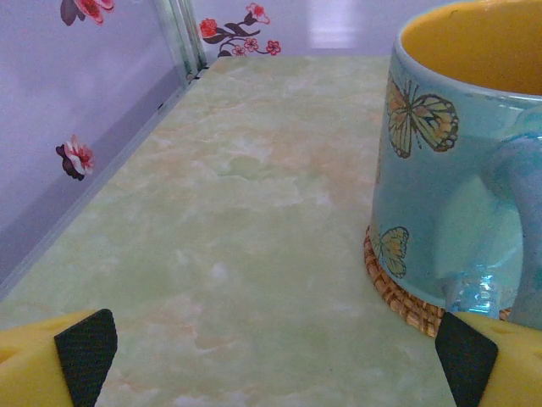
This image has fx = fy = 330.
How far off is the woven coaster at (398, 292) from whoever took this picture? In m, please. -> 0.174 m
Find the depth of the spot at pixel (63, 72). In m, please. -> 0.309 m
Guess how far the spot at pixel (128, 277) is from the lens. In m, please. -> 0.210 m
Where along the depth axis is the spot at pixel (78, 129), counting from the camera? In m, please. -> 0.332 m
Let me know the depth of the spot at pixel (53, 202). In m, please. -> 0.314 m
